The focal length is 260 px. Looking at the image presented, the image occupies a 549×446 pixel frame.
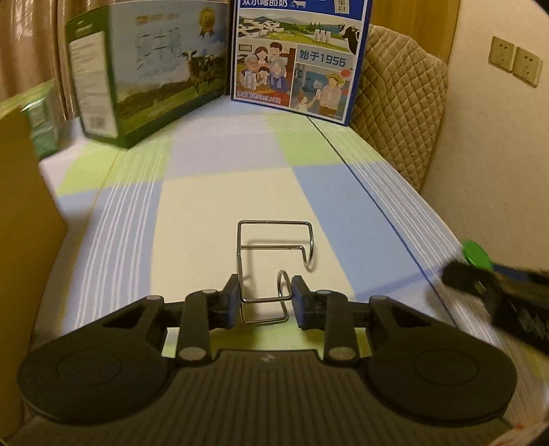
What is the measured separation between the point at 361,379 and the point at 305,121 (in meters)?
0.410

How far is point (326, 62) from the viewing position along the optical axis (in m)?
0.347

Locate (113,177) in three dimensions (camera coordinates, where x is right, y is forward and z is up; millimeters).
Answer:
(-180, 257, 47)

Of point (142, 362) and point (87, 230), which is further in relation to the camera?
point (87, 230)

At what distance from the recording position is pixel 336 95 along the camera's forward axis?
37.7 centimetres

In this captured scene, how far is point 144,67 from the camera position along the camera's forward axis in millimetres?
266

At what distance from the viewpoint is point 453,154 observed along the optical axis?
622 millimetres

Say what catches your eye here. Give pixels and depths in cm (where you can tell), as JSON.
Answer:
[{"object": "counter", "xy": [205, 213], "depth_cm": 22.7}, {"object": "bent wire rack", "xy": [274, 260]}]

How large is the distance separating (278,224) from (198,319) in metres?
0.152

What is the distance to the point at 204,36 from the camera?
0.343m

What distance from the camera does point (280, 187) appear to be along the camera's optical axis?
0.264m

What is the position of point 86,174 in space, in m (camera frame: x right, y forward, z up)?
(-0.226, 0.258, 0.055)

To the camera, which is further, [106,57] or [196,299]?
[106,57]

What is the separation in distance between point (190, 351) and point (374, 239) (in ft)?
0.655

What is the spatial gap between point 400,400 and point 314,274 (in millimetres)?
150

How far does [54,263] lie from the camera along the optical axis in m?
0.164

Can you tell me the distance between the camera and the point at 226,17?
0.365 meters

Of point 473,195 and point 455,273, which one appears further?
point 473,195
